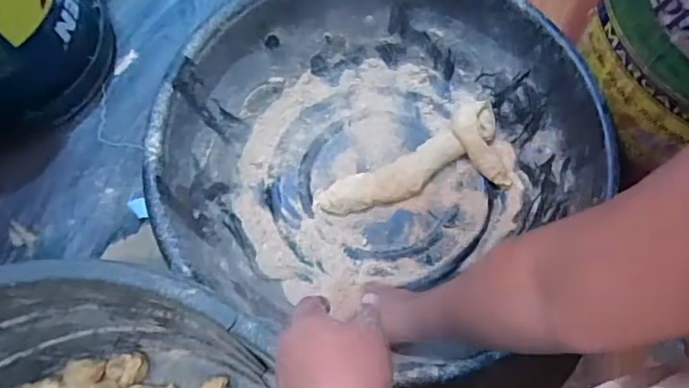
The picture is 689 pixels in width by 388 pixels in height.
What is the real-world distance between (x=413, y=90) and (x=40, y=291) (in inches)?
21.92

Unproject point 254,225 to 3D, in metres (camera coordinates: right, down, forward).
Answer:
(-0.125, 0.044, 0.750)

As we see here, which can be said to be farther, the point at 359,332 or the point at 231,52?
the point at 231,52

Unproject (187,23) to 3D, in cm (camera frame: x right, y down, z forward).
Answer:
(-24.9, -27.5, 86.1)

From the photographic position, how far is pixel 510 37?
717mm

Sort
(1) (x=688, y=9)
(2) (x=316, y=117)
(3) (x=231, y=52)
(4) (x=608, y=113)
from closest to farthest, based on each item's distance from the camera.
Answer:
(1) (x=688, y=9) → (4) (x=608, y=113) → (3) (x=231, y=52) → (2) (x=316, y=117)

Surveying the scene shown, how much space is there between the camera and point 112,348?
68.0 centimetres

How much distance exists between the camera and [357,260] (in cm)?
72.9

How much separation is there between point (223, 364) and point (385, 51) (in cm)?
51.1

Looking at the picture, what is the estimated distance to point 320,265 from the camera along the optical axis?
0.727 meters

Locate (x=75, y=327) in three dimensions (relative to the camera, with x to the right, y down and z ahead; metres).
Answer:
(-0.305, 0.152, 0.627)

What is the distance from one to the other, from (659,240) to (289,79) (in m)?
0.621

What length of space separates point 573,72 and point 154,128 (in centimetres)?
52.2

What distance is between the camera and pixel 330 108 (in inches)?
31.68

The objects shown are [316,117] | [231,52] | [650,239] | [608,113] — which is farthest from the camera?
[316,117]

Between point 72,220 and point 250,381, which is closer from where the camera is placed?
point 250,381

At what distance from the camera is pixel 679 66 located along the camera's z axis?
1.689 feet

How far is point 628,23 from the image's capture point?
0.545 m

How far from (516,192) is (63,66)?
0.669 metres

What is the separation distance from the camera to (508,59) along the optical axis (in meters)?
0.739

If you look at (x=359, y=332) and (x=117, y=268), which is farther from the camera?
(x=117, y=268)

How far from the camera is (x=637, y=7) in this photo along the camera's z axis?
1.740ft

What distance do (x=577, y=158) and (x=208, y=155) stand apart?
48.7 centimetres
